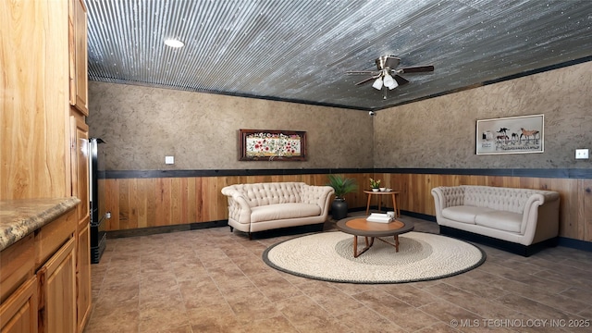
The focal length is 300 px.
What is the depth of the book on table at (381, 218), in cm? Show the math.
Edge pixels: (367, 217), (393, 219)
True size ~ 33.6 cm
Size in the image = sqrt((393 - 367)**2 + (219 - 217)**2) = 26 px
Distance from the camera = focal length * true size / size in the image = 300 * 33.6 / 26 = 387.7 cm
